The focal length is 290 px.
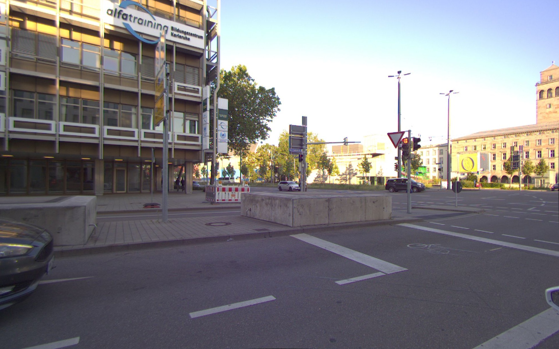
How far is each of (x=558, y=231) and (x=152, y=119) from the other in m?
12.2

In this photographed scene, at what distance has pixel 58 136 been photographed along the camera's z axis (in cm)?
1942

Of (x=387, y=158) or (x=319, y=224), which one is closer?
(x=319, y=224)

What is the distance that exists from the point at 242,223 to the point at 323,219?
2.29 m

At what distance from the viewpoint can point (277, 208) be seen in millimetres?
8216

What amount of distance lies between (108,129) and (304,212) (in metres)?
20.3

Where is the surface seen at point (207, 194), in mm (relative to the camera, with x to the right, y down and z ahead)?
(-4716, 1101, 18247)

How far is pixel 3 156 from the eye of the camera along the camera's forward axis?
935 inches

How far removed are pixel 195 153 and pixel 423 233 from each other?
21.8 meters

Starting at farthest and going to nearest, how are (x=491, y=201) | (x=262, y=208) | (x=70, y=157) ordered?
(x=70, y=157) > (x=491, y=201) > (x=262, y=208)

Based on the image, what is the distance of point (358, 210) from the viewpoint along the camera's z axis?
890 centimetres

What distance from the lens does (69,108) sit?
24.7m

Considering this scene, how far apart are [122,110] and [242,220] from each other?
73.9ft

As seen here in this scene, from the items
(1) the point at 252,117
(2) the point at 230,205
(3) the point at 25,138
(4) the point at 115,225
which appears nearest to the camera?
(4) the point at 115,225

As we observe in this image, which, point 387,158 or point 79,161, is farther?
point 387,158

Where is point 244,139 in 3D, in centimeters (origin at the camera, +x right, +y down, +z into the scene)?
(-609, -588, 4660)

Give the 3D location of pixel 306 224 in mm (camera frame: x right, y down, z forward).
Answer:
(668, 1259, 7773)

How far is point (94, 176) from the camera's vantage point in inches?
941

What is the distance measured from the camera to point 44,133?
19014 mm

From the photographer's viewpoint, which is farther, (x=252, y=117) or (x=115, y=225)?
(x=252, y=117)

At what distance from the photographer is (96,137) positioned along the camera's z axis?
2068 cm

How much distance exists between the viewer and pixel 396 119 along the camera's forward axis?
3664 centimetres

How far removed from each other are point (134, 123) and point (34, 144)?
21.2ft
